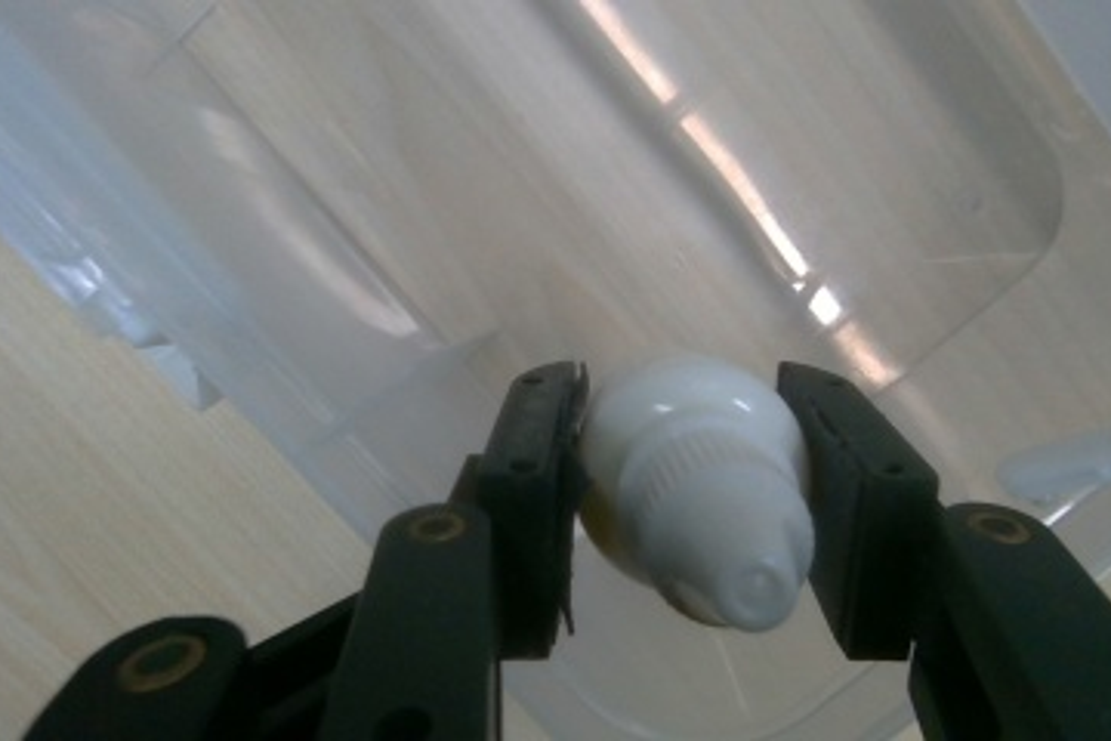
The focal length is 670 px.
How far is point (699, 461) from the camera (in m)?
0.08
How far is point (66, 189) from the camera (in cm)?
10.9
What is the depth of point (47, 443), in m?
0.21
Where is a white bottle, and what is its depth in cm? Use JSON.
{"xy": [699, 492], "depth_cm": 7.3}
